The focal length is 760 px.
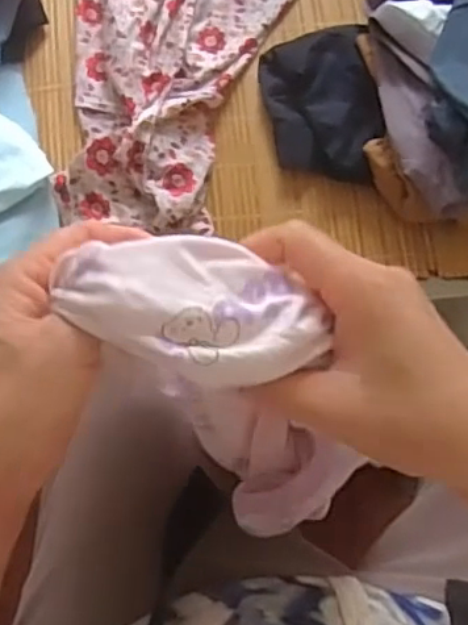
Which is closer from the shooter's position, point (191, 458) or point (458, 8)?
point (191, 458)

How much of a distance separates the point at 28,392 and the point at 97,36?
20.01 inches

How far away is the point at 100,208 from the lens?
68.3cm

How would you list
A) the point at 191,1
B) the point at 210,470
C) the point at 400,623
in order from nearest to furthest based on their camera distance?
the point at 400,623
the point at 210,470
the point at 191,1

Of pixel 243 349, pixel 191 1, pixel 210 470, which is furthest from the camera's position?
pixel 191 1

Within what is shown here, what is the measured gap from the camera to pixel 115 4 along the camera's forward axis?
71.9 centimetres

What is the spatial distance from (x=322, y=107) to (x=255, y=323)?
0.43 meters

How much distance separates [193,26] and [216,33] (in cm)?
2.3

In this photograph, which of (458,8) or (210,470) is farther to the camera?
(458,8)

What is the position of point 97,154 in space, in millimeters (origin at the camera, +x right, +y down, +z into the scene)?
(-124, -143, 673)

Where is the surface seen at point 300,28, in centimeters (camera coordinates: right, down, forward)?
(6.8, -28.8, 74.6)

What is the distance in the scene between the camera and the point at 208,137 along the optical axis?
707mm

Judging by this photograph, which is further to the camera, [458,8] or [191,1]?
[191,1]

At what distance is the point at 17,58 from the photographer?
0.70 meters

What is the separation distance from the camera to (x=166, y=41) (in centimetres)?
71.6

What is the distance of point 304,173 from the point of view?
2.347 feet

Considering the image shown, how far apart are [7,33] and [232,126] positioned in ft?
0.76

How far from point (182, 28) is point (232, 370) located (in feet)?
1.70

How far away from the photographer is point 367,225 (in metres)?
0.71

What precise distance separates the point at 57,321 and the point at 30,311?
1.8 cm

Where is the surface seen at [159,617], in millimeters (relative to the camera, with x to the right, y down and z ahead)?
(-43, 172, 454)

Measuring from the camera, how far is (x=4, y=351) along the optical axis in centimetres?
30.9

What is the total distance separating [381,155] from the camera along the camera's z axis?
2.211 ft
